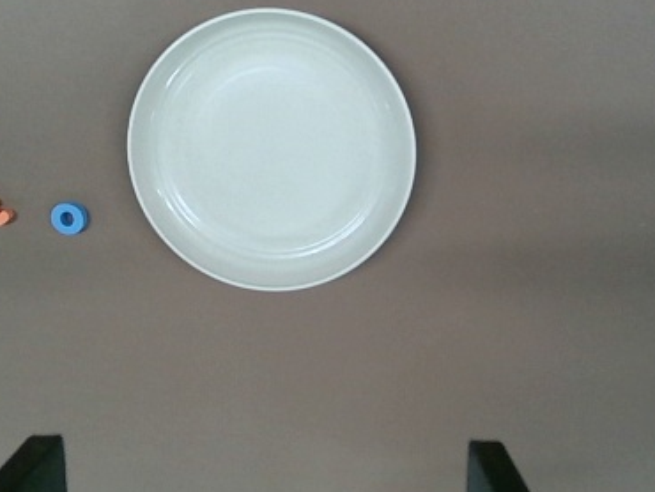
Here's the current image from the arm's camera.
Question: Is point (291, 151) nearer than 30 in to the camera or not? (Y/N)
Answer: Y.

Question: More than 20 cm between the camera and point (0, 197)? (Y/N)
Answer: Y.

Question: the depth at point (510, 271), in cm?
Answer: Roughly 51.6 cm.

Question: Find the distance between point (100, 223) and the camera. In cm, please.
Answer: Roughly 51.8 cm.

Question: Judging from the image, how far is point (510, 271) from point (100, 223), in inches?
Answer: Roughly 12.3 in.

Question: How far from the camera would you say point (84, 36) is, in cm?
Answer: Roughly 46.8 cm.

